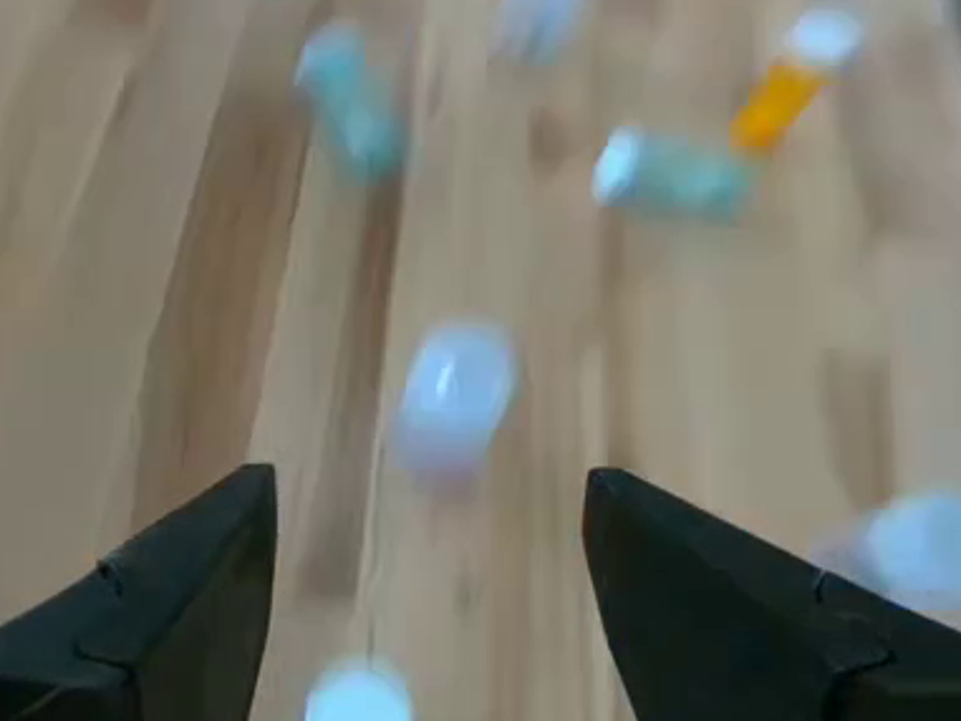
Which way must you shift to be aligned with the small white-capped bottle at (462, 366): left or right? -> Right, that's it.
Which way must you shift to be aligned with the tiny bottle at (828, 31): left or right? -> Right, that's it.
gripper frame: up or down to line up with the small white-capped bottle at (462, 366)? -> You'd move down.
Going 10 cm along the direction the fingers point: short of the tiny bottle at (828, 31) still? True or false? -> True
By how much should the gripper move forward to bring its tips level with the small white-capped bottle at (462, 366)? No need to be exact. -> 0.14 m more.
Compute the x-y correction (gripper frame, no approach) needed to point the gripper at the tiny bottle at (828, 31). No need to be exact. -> Move 0.19 m to the right and 0.07 m up.
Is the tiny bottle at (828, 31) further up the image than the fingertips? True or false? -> True.
